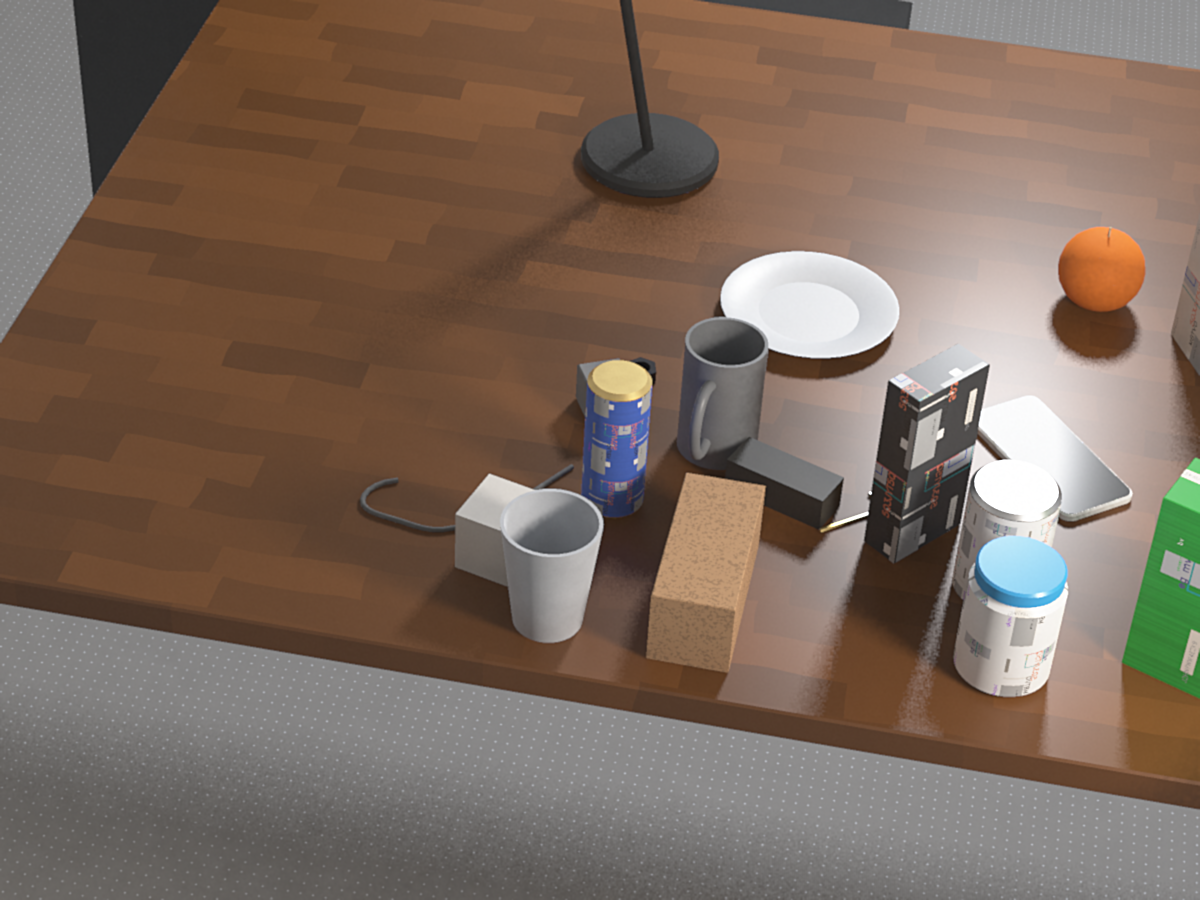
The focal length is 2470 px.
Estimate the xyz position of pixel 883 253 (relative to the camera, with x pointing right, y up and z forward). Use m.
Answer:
(0.276, 0.192, 2.408)

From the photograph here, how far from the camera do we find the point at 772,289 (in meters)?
2.347

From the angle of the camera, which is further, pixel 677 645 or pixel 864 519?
pixel 864 519

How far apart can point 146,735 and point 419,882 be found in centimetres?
42.1

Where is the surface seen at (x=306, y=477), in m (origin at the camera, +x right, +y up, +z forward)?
(-0.251, -0.023, 2.111)

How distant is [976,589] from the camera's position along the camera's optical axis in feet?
6.240

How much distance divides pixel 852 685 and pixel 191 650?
1473 mm

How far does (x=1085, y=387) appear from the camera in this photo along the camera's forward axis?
225.8 cm

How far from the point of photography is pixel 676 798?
306.3 cm

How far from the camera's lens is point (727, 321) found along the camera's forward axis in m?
2.126

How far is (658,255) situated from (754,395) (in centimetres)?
32.5

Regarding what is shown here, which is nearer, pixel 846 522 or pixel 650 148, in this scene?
pixel 846 522

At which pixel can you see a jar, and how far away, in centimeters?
(1011,616), 188.4 centimeters

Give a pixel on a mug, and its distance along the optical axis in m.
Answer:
[720, 389], 2.088 m

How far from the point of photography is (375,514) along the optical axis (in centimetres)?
207.4

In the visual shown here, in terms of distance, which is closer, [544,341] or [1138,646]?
[1138,646]

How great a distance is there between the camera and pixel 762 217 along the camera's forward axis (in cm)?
244.7

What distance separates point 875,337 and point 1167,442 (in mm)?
281

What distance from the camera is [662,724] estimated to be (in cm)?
316.0
